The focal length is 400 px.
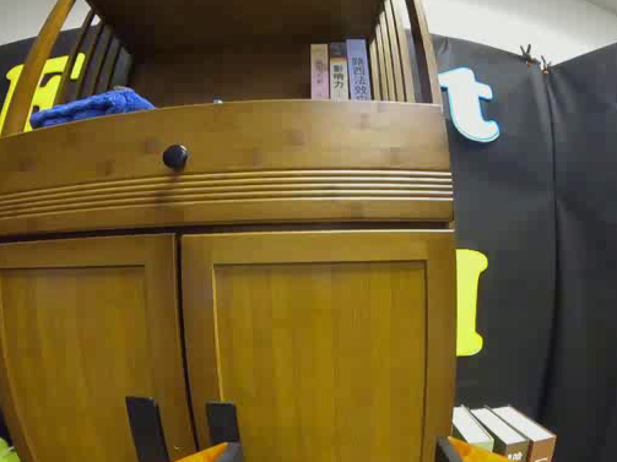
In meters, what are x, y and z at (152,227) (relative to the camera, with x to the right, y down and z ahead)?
(-0.157, -0.007, 0.375)

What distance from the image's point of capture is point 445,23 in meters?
1.151

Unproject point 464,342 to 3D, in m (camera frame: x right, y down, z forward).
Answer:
(0.422, 0.338, 0.962)

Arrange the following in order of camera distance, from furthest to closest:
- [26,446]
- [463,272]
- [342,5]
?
[463,272] > [342,5] > [26,446]

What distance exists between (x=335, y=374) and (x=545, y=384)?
1.016m

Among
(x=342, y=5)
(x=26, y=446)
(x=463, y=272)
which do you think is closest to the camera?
(x=26, y=446)

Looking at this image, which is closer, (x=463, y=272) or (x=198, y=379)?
(x=198, y=379)

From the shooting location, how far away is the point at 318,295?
0.370 m

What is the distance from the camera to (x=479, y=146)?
1.048 metres

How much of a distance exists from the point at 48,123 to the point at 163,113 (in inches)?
7.35

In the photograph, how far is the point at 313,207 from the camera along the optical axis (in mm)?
382

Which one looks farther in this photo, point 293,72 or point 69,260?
point 293,72

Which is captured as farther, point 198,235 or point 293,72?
point 293,72

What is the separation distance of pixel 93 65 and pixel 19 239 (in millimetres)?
471

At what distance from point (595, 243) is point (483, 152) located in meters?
0.447

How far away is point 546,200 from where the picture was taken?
1.056m

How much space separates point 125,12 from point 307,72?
42.7cm

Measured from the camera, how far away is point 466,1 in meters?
1.190

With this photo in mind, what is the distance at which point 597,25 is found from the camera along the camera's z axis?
1296mm

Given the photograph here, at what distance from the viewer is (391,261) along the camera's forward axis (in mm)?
375

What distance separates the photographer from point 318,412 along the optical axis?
356mm

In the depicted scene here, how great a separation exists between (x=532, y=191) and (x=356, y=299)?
95.7cm

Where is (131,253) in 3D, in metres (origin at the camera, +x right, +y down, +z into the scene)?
(-0.177, 0.021, 0.364)
